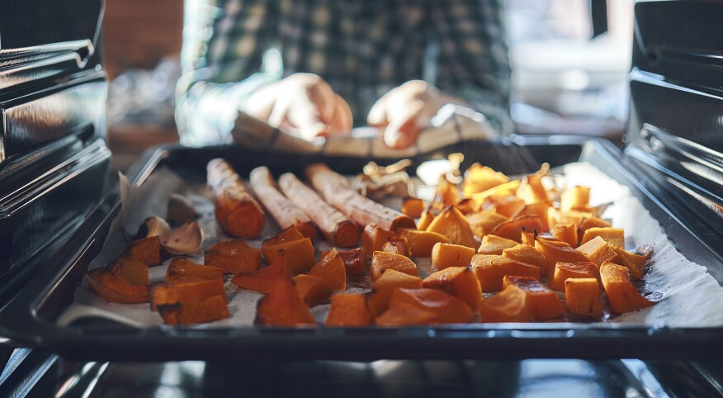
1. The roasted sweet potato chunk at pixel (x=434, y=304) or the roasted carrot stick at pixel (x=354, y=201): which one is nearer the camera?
The roasted sweet potato chunk
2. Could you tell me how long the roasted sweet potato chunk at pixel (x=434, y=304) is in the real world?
Around 1.8in
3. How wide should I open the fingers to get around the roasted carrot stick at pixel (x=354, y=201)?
Around 0.7in
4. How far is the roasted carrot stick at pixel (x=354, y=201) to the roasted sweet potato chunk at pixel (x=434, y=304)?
Around 7.0in
